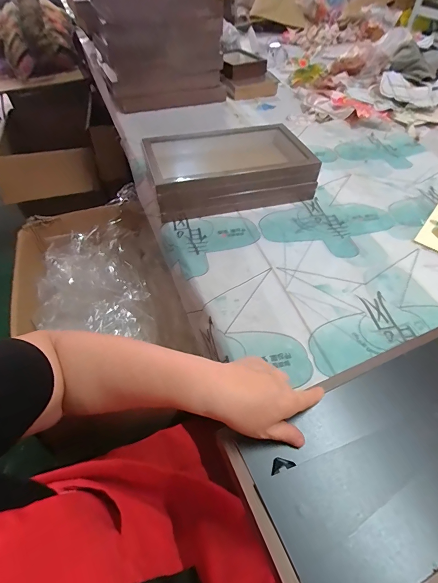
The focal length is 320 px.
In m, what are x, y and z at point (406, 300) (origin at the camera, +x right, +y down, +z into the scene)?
(0.316, 0.016, 0.536)

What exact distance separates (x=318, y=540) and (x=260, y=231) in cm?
50.2

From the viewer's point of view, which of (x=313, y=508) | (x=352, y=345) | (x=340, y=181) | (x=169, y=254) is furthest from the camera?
(x=340, y=181)

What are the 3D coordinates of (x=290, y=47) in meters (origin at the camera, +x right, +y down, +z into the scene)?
(0.370, -1.272, 1.652)

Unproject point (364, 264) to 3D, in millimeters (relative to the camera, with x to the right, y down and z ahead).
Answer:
(272, -51, 595)

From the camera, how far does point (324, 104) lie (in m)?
1.055

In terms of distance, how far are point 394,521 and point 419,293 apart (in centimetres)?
37.4

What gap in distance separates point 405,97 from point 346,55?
0.312 meters

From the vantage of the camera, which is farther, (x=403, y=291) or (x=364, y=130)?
(x=364, y=130)

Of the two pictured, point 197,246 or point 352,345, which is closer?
point 352,345

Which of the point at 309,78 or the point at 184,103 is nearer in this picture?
the point at 184,103

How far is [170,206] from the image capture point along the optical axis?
2.103ft

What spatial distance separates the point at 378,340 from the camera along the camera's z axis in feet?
1.599

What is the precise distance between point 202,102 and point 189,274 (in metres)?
0.829

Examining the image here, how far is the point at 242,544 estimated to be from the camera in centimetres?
39.5

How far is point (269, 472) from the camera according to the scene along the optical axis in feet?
1.068

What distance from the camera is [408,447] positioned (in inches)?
13.48

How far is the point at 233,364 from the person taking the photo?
339 mm

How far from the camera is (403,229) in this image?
0.662 meters

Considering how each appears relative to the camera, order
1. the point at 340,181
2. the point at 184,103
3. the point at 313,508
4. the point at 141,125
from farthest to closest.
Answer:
the point at 184,103, the point at 141,125, the point at 340,181, the point at 313,508

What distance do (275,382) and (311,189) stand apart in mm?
520

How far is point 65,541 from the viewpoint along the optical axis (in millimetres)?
249

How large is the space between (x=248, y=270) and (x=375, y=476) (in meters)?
0.359
